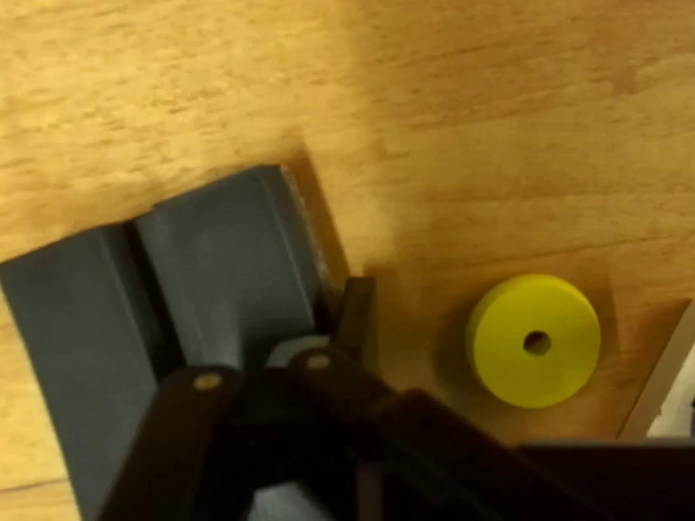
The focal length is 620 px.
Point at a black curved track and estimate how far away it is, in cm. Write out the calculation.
Pixel: (221, 275)
Opposite edges: (42, 392), (323, 286)
Apparent span = sqrt((323 - 42)**2 + (392 - 286)**2) = 300 px
Actual span ~ 7.0 cm
Distance = focal length * actual span / apparent span = 620 * 7.0 / 300 = 14.5 cm
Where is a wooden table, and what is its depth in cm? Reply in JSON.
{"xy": [561, 82], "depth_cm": 16.9}
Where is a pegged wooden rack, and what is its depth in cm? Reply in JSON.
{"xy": [676, 413], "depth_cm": 17.1}
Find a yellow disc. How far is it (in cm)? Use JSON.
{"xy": [532, 340], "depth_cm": 17.6}
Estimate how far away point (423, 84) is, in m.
0.17
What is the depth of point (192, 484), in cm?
8.4
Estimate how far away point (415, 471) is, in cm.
8.3
